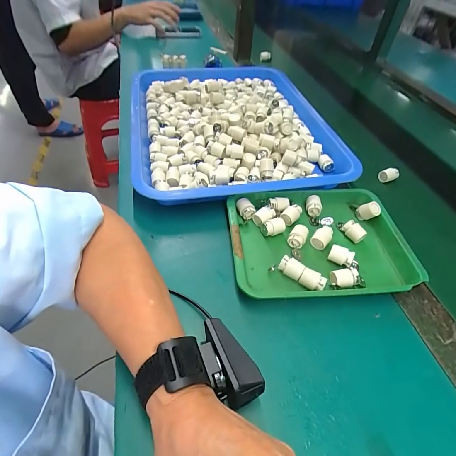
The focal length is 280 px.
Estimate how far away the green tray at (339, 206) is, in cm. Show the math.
Endpoints: (235, 276), (423, 267)
Actual size ≈ 23.9 cm
Size in the image = √((423 - 235)² + (276 - 267)²) = 188 px
Distance from the camera = focal length × actual size / size in the image = 280 × 23.9 / 188 = 35.6 cm
